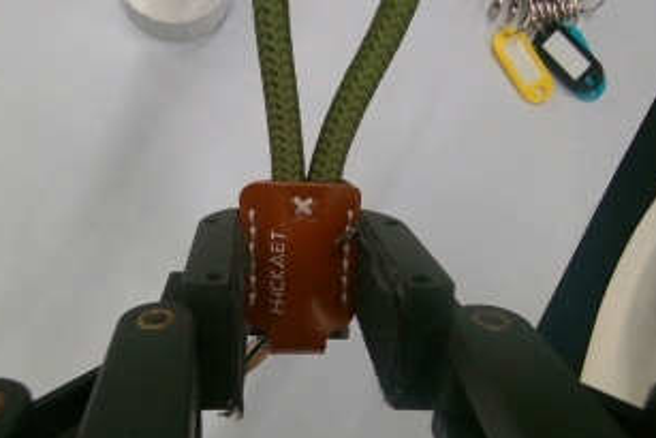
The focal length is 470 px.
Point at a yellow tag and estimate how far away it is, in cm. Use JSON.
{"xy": [513, 48], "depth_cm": 26.3}
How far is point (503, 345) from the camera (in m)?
0.070
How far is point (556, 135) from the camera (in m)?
0.265
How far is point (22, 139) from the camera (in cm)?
23.0
